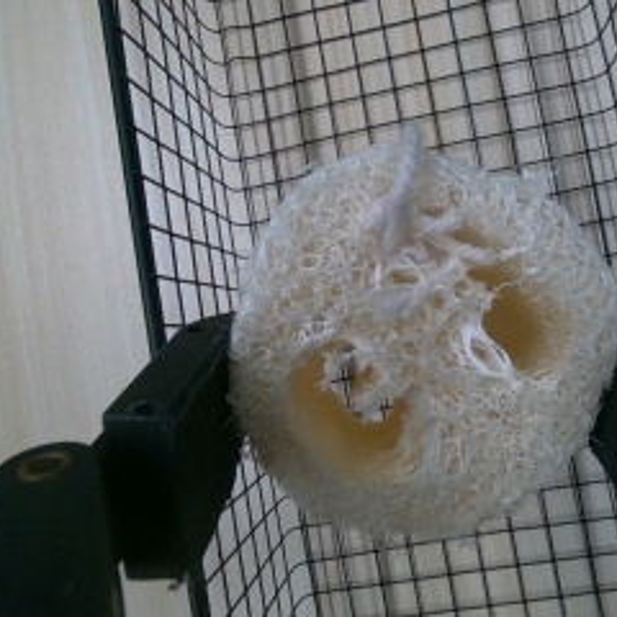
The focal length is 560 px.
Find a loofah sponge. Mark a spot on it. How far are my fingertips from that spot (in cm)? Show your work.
Where the fingertips would meet: pixel (405, 340), depth ≈ 11.2 cm
Loofah sponge: pixel (433, 317), depth ≈ 7.8 cm
Ahead = object depth − fingertip depth = 7.8 − 11.2 = -3.4 cm
Right of the fingertips ≈ 0.1 cm
Down from the fingertips ≈ -0.5 cm
Straight-line distance = √(ahead² + right² + down²) = √((-3.4)² + 0.1² + (-0.5)²) = 3.4 cm
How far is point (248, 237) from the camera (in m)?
0.22
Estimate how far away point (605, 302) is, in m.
0.08
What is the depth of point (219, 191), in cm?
22.1
